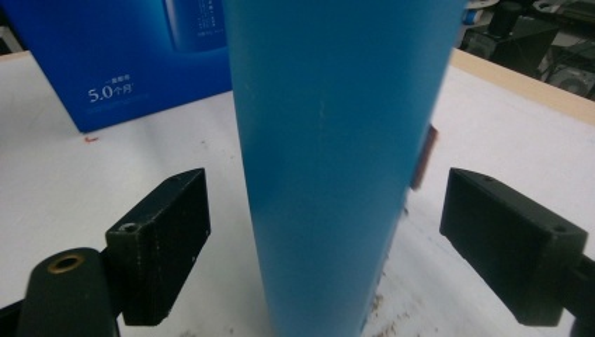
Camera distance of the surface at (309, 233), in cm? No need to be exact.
7 centimetres.
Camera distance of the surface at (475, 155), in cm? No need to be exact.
23 centimetres.
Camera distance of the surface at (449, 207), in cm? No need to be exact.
10 centimetres.
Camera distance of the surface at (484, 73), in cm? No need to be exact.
33 centimetres.
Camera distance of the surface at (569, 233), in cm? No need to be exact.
6 centimetres.
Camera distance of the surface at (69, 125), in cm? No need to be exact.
26 centimetres.
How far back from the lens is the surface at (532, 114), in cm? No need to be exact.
27 centimetres.
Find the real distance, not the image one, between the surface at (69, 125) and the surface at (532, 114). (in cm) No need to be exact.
40 centimetres.
